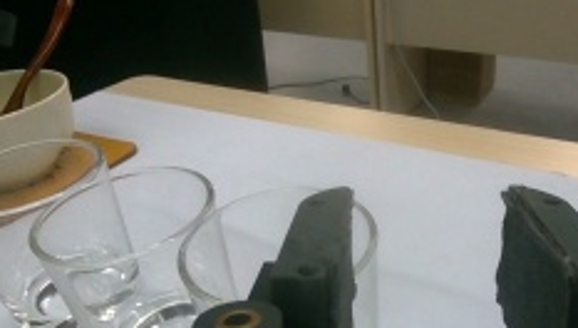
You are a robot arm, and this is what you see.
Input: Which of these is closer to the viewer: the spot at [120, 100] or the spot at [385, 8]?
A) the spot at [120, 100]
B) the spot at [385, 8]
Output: A) the spot at [120, 100]
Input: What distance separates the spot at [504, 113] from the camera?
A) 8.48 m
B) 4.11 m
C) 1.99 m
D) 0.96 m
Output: C) 1.99 m
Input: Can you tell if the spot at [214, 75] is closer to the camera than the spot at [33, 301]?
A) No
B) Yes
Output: A) No
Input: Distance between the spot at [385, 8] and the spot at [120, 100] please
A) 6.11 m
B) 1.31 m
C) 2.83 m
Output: B) 1.31 m
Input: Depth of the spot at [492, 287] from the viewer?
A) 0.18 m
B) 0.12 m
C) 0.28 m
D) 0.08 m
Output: C) 0.28 m
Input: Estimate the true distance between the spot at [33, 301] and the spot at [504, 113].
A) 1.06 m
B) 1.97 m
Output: B) 1.97 m
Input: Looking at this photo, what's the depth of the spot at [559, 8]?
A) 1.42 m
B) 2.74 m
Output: A) 1.42 m
